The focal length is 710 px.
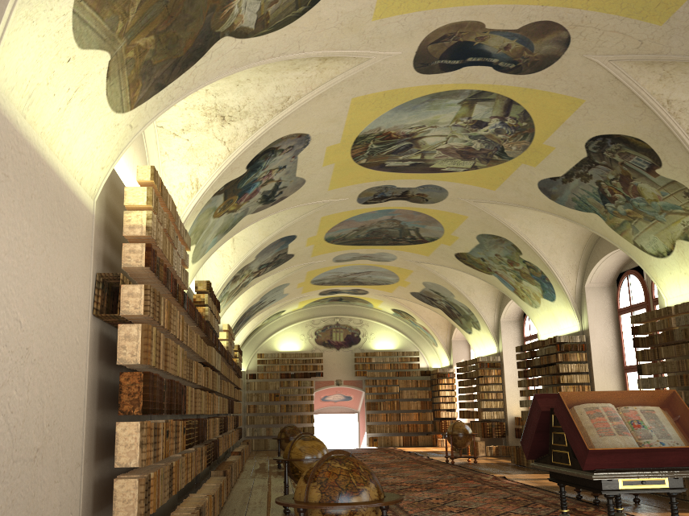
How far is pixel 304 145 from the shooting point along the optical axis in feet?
45.6

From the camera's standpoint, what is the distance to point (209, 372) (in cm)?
1610

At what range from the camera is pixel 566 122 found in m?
13.9

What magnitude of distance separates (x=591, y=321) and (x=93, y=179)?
55.0 feet

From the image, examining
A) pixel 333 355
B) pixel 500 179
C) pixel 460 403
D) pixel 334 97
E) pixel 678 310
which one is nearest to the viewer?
pixel 334 97

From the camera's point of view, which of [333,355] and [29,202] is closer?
[29,202]

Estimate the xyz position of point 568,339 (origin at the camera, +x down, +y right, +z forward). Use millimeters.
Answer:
(2340, 6431, 20760)

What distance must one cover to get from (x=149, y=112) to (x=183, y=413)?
5.16m

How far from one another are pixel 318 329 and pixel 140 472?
29477 mm

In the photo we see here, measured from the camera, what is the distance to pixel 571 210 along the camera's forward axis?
17.5m

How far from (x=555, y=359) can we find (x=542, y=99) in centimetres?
996

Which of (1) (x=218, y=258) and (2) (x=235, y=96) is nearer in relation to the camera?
(2) (x=235, y=96)

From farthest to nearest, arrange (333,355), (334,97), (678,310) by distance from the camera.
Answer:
(333,355) → (678,310) → (334,97)

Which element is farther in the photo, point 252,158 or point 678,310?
point 678,310

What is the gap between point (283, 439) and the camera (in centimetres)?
2369

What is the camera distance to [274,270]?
24580 mm

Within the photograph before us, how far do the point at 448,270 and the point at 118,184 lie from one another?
19149 millimetres

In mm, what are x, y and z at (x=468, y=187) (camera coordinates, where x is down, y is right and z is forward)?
(-1790, 3164, 18378)

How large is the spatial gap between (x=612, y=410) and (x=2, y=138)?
606cm

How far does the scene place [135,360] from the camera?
805cm

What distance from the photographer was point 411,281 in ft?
98.9

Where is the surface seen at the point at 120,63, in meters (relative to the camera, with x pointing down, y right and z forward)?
(-1.92, -2.21, 6.97)

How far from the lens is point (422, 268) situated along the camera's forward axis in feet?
90.5
